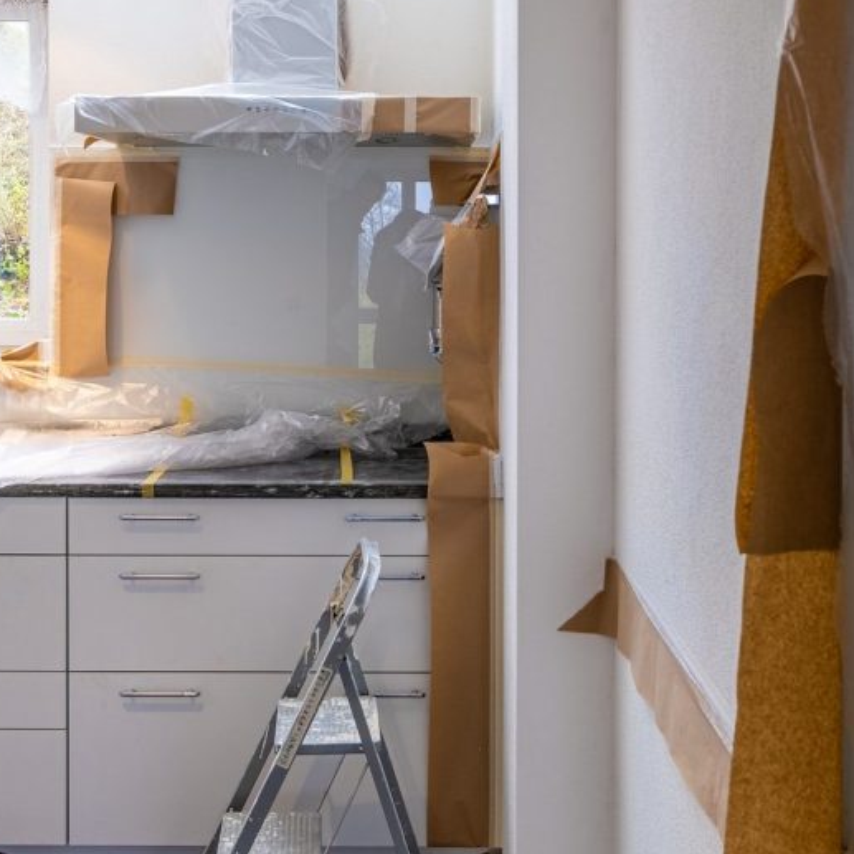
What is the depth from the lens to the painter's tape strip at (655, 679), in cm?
154.8
